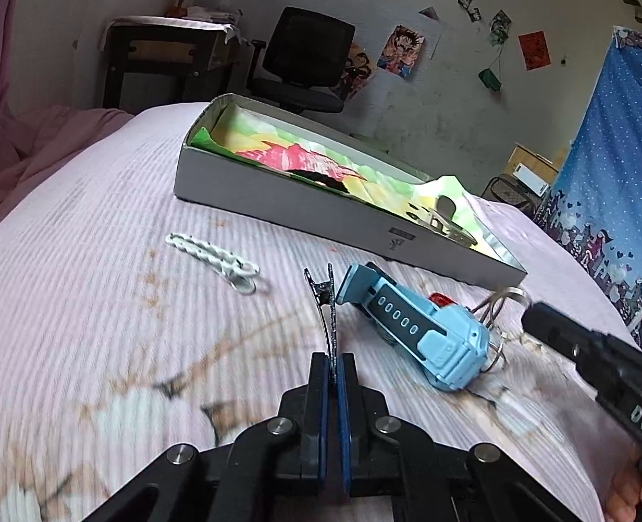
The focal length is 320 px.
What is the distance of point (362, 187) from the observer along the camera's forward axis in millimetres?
361

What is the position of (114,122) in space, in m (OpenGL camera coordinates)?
(-0.476, 0.326, -0.578)

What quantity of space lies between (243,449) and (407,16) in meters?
2.404

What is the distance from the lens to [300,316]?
142mm

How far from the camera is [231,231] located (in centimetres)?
18.2

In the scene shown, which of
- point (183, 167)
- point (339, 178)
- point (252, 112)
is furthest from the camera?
point (252, 112)

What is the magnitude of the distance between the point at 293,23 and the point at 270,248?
1861mm

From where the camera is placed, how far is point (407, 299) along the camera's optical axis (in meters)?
0.146

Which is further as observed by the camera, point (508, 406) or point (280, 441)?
point (508, 406)

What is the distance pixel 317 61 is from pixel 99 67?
1230 mm

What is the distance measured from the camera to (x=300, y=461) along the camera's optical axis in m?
0.061

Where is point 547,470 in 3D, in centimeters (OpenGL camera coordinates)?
(11.1, -10.1, -10.3)

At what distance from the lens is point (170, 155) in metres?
0.242

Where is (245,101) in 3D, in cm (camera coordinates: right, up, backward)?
(-9.6, 20.4, -36.6)

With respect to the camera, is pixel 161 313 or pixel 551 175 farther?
pixel 551 175

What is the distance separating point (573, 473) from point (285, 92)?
5.567 ft

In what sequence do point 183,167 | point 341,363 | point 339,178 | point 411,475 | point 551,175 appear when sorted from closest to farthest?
point 411,475 < point 341,363 < point 183,167 < point 339,178 < point 551,175

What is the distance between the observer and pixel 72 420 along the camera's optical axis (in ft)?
0.228

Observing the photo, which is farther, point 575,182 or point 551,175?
point 551,175

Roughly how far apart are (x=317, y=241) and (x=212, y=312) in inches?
4.17

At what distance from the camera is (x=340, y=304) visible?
0.492 ft

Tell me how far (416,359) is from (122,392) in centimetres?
13.1

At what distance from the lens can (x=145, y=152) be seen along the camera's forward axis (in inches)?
9.33
